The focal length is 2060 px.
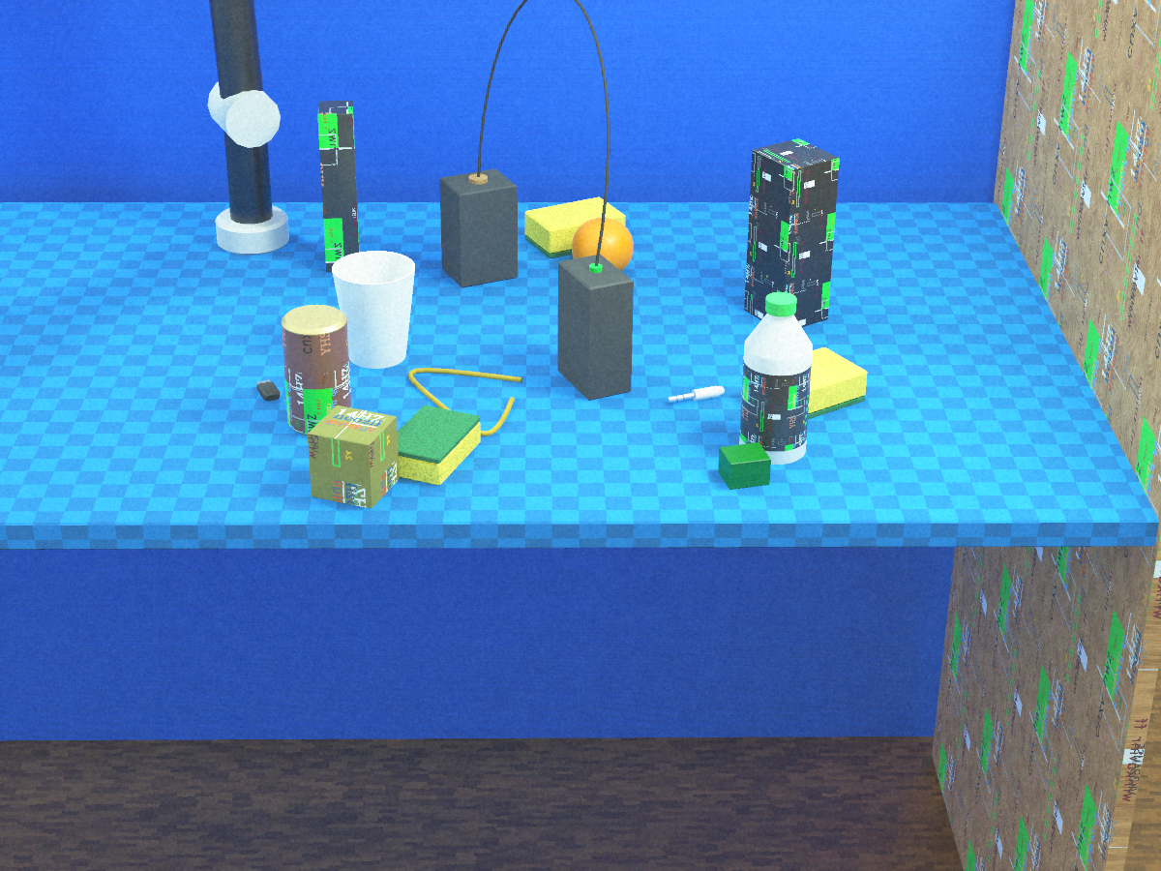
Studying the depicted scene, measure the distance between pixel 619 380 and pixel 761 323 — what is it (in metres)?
0.22

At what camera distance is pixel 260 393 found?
218.4 centimetres

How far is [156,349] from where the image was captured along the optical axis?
2.29m

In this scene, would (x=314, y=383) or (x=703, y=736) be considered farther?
(x=703, y=736)

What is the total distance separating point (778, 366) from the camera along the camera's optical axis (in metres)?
2.02

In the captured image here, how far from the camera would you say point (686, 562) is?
3.01 metres

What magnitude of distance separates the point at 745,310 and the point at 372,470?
0.60 m

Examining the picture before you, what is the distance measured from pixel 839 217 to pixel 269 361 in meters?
0.79

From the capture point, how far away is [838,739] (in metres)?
3.16

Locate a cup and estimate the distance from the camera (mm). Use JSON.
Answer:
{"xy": [375, 305], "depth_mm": 2203}

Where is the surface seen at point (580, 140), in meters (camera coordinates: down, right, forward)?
(-0.385, -0.001, 2.698)

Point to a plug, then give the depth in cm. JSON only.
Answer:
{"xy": [268, 390], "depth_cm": 218.3}

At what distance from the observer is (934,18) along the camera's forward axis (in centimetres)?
262.9

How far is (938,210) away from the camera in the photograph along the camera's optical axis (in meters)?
2.66

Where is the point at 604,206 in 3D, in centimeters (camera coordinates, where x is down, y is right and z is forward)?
(-23.7, 2.5, 214.1)

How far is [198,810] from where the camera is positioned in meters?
3.00

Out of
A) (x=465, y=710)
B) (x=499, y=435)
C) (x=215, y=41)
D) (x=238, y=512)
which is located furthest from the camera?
(x=465, y=710)

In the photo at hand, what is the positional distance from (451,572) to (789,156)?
98.7 cm

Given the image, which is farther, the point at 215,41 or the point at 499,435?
the point at 215,41
